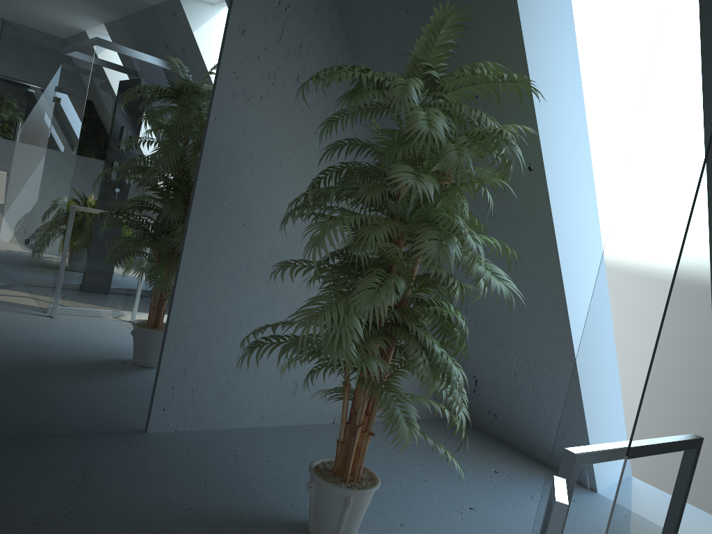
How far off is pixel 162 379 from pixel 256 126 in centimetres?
131

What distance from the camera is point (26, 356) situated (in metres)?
2.60

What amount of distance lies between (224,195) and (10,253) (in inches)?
37.6

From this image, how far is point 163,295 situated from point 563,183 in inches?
75.3

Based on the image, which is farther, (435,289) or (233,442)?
(233,442)

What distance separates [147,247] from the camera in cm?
282

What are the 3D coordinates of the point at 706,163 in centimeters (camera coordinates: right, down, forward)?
(36, -10, 63)

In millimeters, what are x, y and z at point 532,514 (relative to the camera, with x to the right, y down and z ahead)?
(866, 1217, 3029)

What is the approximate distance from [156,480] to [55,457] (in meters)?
0.43

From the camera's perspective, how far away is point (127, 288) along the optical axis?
2.80 metres

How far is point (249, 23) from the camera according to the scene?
2.89m

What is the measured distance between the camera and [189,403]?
3.09 meters

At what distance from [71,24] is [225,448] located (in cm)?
199

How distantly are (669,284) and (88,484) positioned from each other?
238cm

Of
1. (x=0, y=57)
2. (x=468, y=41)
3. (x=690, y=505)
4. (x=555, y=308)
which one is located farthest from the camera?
(x=555, y=308)

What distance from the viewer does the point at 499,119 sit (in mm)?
2697

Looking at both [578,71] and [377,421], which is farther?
[377,421]

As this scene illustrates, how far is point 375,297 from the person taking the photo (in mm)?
2021

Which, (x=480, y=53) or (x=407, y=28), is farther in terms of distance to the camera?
(x=407, y=28)

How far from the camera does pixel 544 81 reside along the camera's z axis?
252cm

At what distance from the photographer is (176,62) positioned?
2737 millimetres

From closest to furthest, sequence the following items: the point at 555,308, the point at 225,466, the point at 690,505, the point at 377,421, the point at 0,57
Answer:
the point at 690,505, the point at 0,57, the point at 225,466, the point at 555,308, the point at 377,421

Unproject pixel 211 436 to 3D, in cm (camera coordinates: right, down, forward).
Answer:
(-73, 85, 311)
